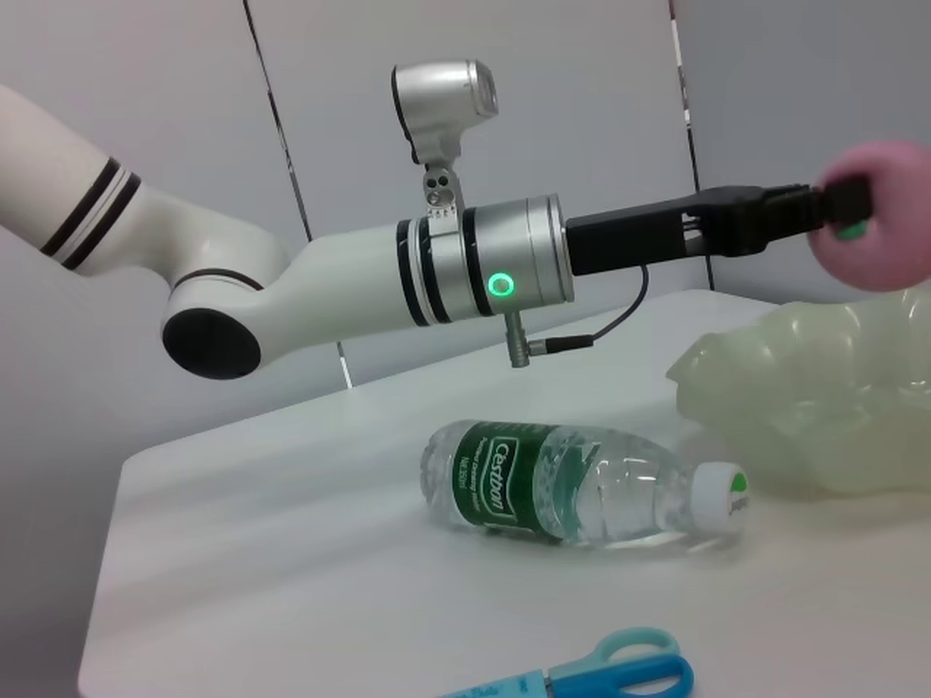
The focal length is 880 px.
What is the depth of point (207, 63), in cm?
77.5
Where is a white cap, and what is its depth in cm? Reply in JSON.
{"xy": [719, 483], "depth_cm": 41.0}
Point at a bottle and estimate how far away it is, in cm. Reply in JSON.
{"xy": [592, 486], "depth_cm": 43.6}
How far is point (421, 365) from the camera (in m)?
0.895
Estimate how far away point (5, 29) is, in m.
0.727
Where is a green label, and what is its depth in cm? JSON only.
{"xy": [496, 454], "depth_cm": 46.9}
